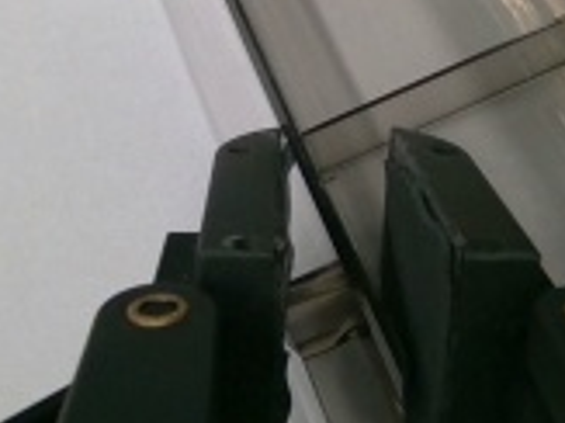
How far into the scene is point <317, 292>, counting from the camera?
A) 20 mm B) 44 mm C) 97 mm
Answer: C
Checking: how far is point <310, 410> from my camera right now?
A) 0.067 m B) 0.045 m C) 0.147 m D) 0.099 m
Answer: D
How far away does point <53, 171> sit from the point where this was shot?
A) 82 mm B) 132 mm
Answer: B
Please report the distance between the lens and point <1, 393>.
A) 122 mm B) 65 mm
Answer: A
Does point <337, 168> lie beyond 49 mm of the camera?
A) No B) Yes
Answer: B
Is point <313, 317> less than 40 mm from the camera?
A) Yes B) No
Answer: B
